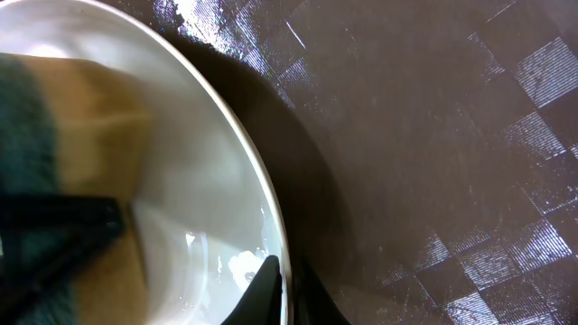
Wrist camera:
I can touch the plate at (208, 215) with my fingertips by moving 2.9 centimeters left, 0.7 centimeters up and 2.0 centimeters forward.
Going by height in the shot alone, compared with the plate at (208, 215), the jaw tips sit lower.
